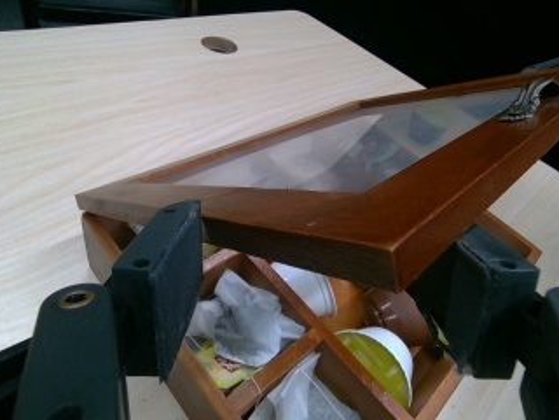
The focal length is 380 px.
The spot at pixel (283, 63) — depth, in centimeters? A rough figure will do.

52 cm.

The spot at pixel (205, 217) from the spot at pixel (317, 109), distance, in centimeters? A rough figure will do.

38 cm.

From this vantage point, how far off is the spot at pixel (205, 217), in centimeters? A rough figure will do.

10 cm.

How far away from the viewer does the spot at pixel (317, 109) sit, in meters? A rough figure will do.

0.46 m.

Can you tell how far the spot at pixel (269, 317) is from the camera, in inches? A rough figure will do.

8 in.

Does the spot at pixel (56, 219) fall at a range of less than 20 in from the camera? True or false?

True.

